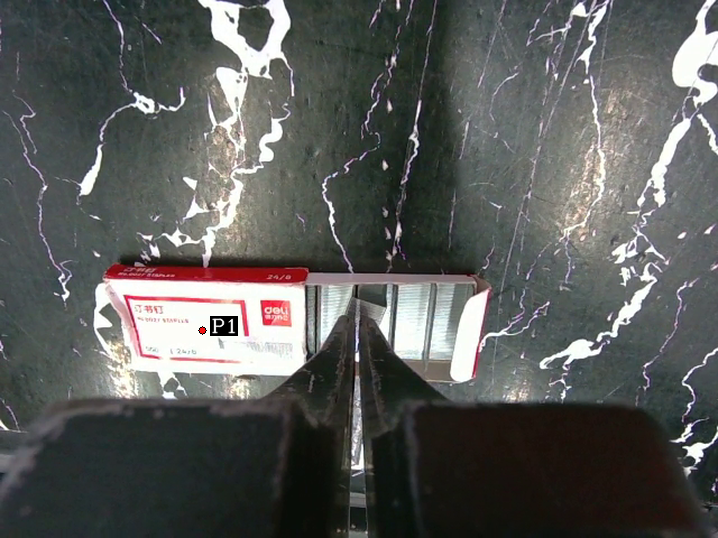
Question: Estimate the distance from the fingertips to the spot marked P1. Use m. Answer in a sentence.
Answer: I estimate 0.054 meters.

